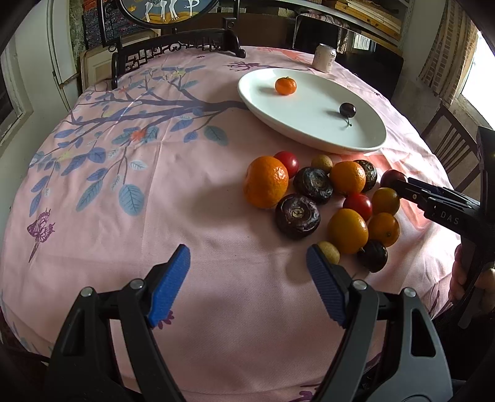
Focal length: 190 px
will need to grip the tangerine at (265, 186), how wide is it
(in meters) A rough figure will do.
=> 0.04 m wide.
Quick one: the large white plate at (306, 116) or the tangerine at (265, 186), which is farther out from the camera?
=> The large white plate is further.
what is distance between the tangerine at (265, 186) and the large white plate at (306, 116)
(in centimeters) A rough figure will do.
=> Around 18 cm.
